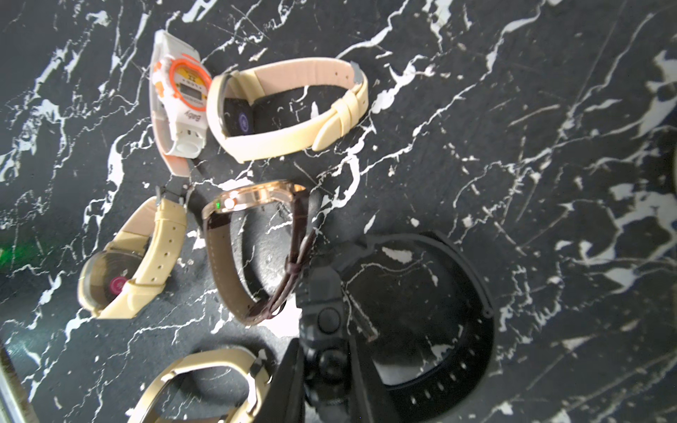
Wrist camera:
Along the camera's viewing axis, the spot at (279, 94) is 0.139m out.
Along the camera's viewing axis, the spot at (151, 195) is 0.158m out.
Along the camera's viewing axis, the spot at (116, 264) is 0.140m out.
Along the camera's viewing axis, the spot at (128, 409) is 0.162m out.
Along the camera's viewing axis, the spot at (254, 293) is 0.141m out.
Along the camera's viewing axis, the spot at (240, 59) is 0.144m out.
